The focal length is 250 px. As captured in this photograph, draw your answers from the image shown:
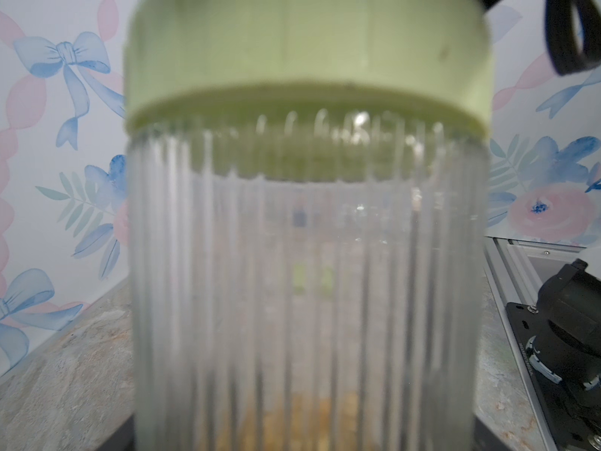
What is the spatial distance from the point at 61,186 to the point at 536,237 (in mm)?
966

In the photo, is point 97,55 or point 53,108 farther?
point 97,55

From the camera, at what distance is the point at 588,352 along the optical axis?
0.961ft

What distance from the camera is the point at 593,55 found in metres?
0.085

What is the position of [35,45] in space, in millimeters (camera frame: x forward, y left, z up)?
(405, 417, 265)

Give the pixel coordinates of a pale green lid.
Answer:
(306, 50)

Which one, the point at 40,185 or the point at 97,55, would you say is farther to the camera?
the point at 97,55

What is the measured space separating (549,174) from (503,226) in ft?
0.412

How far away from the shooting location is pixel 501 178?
1.742 feet

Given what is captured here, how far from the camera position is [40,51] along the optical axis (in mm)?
412

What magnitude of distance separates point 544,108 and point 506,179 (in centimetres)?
13.0

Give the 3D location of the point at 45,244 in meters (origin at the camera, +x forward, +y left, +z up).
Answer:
(0.441, 0.443, -0.030)

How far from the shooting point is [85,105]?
47.4 cm

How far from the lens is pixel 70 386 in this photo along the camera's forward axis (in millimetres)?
359

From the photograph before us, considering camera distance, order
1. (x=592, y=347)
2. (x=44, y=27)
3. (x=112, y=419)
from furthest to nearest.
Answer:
(x=44, y=27) → (x=112, y=419) → (x=592, y=347)

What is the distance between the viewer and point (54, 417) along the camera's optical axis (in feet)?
1.070

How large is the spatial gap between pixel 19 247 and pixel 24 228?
29 millimetres

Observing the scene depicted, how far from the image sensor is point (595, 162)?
18.55 inches

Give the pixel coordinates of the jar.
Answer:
[306,273]
